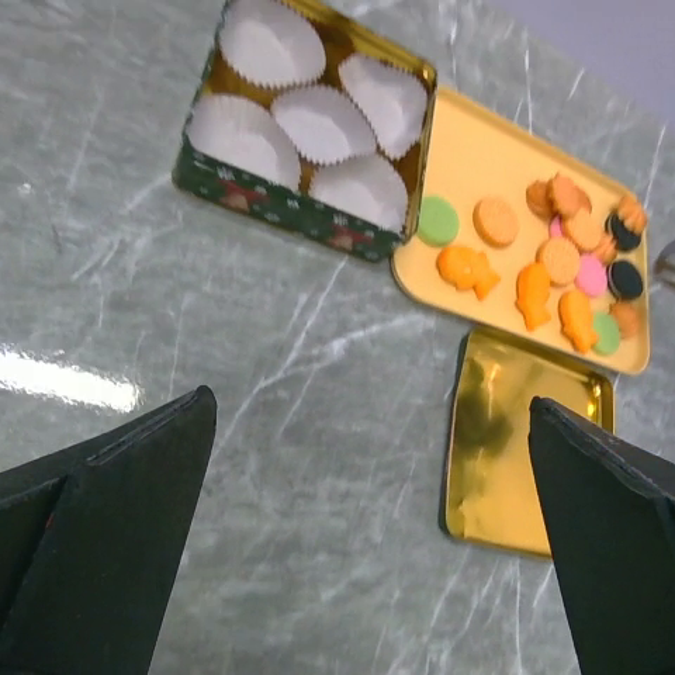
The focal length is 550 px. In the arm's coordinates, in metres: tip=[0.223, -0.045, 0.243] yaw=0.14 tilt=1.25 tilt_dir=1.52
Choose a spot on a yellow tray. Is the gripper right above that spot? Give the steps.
Yellow tray: pixel (483, 155)
Where the gripper would land: (195, 468)
Gap right in the picture: about 0.227 m
Gap up in the picture: about 0.309 m
Picture right, in the arm's axes = (cos(yaw), sin(yaw)) = (cos(0.14), sin(0.14)) = (0.990, 0.140)
Picture up, in the arm's axes = (-sin(yaw), cos(yaw)) = (-0.140, 0.990)
Move = gap right * picture right + gap up * picture up = 0.227 * (0.990, 0.140) + 0.309 * (-0.140, 0.990) = (0.181, 0.338) m
New position = tip + move = (0.223, -0.045) + (0.181, 0.338) = (0.404, 0.293) m
Length of the move = sqrt(0.181^2 + 0.338^2) = 0.383 m
Lined up (within 0.02 m)? 0.383 >= 0.02, so no
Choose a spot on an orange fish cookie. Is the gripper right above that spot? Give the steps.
Orange fish cookie: pixel (464, 266)
Where the gripper would land: (195, 468)
Gap right in the picture: about 0.195 m
Gap up in the picture: about 0.179 m
Picture right, in the arm's axes = (cos(yaw), sin(yaw)) = (cos(0.14), sin(0.14)) = (0.990, 0.140)
Picture up, in the arm's axes = (-sin(yaw), cos(yaw)) = (-0.140, 0.990)
Move = gap right * picture right + gap up * picture up = 0.195 * (0.990, 0.140) + 0.179 * (-0.140, 0.990) = (0.168, 0.205) m
New position = tip + move = (0.223, -0.045) + (0.168, 0.205) = (0.391, 0.160) m
Length of the move = sqrt(0.168^2 + 0.205^2) = 0.265 m
Lined up (within 0.02 m)? 0.265 >= 0.02, so no
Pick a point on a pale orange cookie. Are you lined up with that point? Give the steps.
Pale orange cookie: pixel (495, 221)
Where the gripper would land: (195, 468)
Gap right in the picture: about 0.233 m
Gap up in the picture: about 0.235 m
Picture right, in the arm's axes = (cos(yaw), sin(yaw)) = (cos(0.14), sin(0.14)) = (0.990, 0.140)
Picture up, in the arm's axes = (-sin(yaw), cos(yaw)) = (-0.140, 0.990)
Move = gap right * picture right + gap up * picture up = 0.233 * (0.990, 0.140) + 0.235 * (-0.140, 0.990) = (0.198, 0.265) m
New position = tip + move = (0.223, -0.045) + (0.198, 0.265) = (0.421, 0.220) m
Length of the move = sqrt(0.198^2 + 0.265^2) = 0.331 m
Lined up (within 0.02 m)? 0.331 >= 0.02, so no
